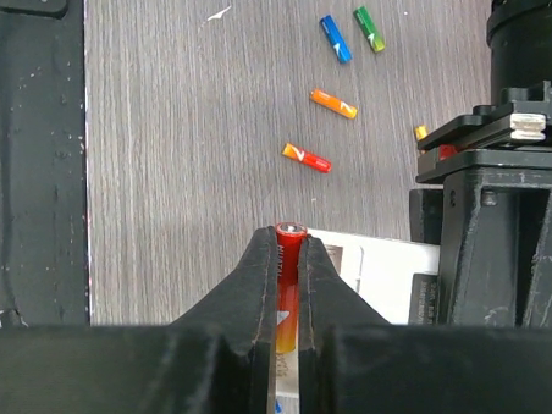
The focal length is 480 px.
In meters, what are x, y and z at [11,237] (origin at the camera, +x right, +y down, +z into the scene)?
(-0.171, 0.020, 0.318)

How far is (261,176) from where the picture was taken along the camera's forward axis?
1.257 ft

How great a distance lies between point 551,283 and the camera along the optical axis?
13.8 cm

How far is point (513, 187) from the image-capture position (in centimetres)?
12.8

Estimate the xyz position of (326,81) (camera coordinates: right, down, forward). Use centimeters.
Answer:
(4.4, -10.9, 40.8)

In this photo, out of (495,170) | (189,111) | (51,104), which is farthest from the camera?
(189,111)

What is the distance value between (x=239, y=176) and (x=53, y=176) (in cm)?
13.2

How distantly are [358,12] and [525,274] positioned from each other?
0.340m

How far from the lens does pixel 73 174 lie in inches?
13.11

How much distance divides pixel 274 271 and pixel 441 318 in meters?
0.065

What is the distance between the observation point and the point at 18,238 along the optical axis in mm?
319

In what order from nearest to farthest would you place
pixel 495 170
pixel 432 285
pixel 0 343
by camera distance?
pixel 0 343, pixel 495 170, pixel 432 285

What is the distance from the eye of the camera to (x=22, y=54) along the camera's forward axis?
1.061 ft

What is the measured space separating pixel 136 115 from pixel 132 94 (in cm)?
1.6

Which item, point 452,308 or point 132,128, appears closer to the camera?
point 452,308

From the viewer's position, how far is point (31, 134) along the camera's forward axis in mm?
324

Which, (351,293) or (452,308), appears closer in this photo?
(351,293)

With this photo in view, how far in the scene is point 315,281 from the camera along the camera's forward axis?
10.0cm

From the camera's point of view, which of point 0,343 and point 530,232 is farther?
point 530,232

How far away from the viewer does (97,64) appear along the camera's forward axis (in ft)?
1.121

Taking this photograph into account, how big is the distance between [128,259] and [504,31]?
0.915ft

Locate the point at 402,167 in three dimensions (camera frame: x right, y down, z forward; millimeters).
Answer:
(116, -36, 433)

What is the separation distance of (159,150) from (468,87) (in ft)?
1.024
